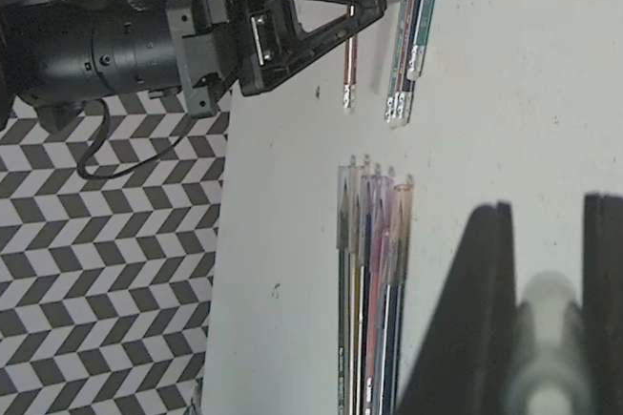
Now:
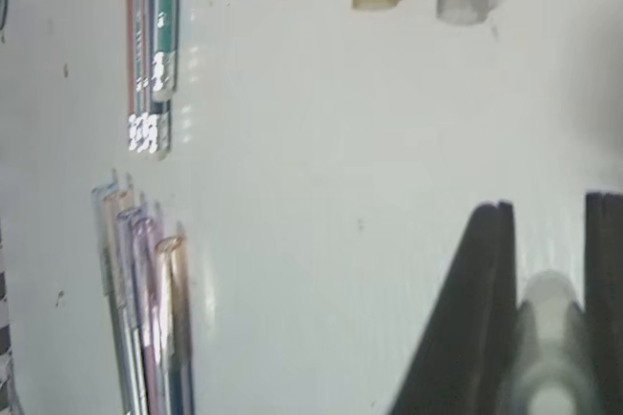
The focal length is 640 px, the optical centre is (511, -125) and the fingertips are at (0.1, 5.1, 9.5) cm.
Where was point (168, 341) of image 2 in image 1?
[393, 266]
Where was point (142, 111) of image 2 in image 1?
[396, 90]
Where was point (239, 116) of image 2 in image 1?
[470, 73]
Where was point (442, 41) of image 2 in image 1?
out of view
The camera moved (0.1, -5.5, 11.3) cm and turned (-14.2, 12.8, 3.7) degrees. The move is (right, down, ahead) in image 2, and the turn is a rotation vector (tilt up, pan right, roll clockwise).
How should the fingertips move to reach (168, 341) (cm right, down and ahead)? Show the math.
Same point in image 1: (393, 266)
Lens distortion: small
Corrected for the turn = (393, 266) rotated by (14.2, -12.8, -3.7) degrees = (279, 100)
Parallax in y = 100 - 341 = -241 px
Pixels from centre = 100 - (-125) = 225 px
Depth = (focal length · move down - pixels from centre · move ahead) / parallax = (640 · (-5.5) - 225 · 11.3) / (-241) = (-3520 - 2542.5) / (-241) = -6062.5 / (-241) = 25.2 cm
Right of the camera ≈ -13.7 cm
Down from the camera ≈ 17.2 cm
Offset = (right, down, depth) - fingertips = (-13.7, 17.2, 25.2) - (0.1, 5.1, 9.5) = (-13.8, 12.1, 15.7) cm
Would the fingertips close on that exact spot? no
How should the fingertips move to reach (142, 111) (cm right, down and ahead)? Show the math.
Same point in image 1: (396, 90)
Lens distortion: small
Corrected for the turn = (396, 90) rotated by (14.2, -12.8, -3.7) degrees = (259, -57)
Parallax in y = -57 - 111 = -168 px
Pixels from centre = -57 - (-125) = 68 px
Depth = (focal length · move down - pixels from centre · move ahead) / parallax = (640 · (-5.5) - 68 · 11.3) / (-168) = (-3520 - 768.4) / (-168) = -4288.4 / (-168) = 25.5 cm
Right of the camera ≈ -14.9 cm
Down from the camera ≈ 8.8 cm
Offset = (right, down, depth) - fingertips = (-14.9, 8.8, 25.5) - (0.1, 5.1, 9.5) = (-15.0, 3.7, 16.0) cm
Would the fingertips close on that exact spot? no
